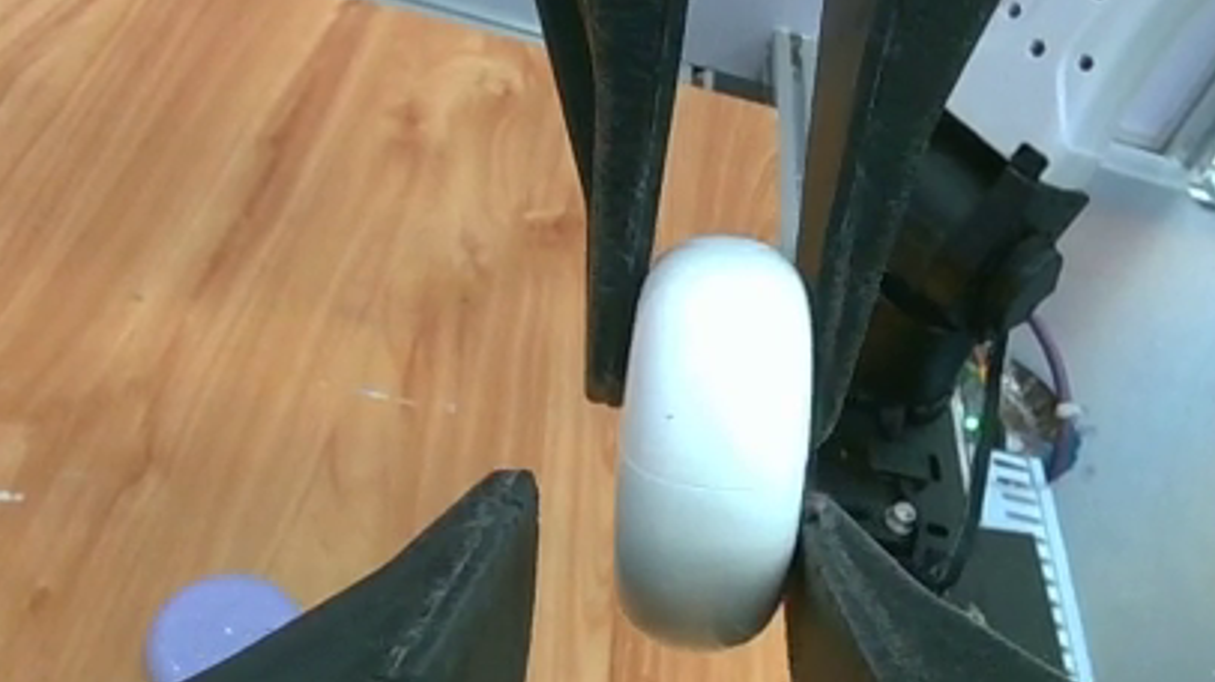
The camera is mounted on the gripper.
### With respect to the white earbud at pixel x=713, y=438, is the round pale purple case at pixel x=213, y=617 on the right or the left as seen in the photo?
left

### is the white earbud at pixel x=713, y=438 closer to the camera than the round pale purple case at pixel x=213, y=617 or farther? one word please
closer

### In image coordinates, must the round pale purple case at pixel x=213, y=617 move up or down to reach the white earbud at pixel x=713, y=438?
up

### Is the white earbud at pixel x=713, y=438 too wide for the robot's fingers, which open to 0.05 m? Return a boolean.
false

